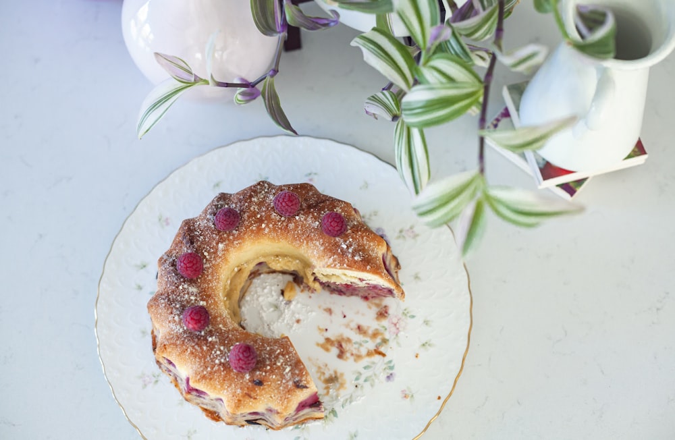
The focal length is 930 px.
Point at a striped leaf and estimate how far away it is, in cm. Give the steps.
Position in the image: (526, 206)
Edges: (486, 200), (581, 210)
Apparent size = sqrt((581 - 486)^2 + (210 - 200)^2) = 96 px
Actual size ≈ 6.3 cm
Distance = focal length * actual size / apparent size = 930 * 6.3 / 96 = 61.0 cm
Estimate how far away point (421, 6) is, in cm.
64.8
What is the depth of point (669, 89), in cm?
95.4
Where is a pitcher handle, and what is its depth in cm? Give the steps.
Position in the image: (597, 105)
Edges: (578, 138), (611, 71)
Apparent size = sqrt((611 - 578)^2 + (138 - 71)^2) = 75 px
Actual size ≈ 5.8 cm
Distance = focal length * actual size / apparent size = 930 * 5.8 / 75 = 71.9 cm
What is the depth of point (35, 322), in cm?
88.9
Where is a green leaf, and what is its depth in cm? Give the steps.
Position in the image: (526, 135)
Edges: (479, 135), (576, 121)
Apparent size = sqrt((576 - 479)^2 + (135 - 121)^2) = 98 px
Actual size ≈ 6.5 cm
Distance = focal length * actual size / apparent size = 930 * 6.5 / 98 = 61.7 cm
